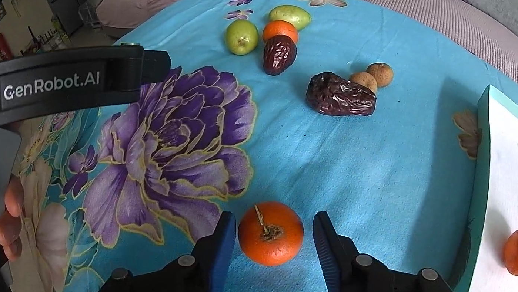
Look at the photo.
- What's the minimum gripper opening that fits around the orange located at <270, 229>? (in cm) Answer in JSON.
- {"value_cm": 3}
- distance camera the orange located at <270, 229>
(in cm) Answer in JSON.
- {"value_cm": 11}
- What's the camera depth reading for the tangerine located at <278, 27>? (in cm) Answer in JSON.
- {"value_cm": 21}
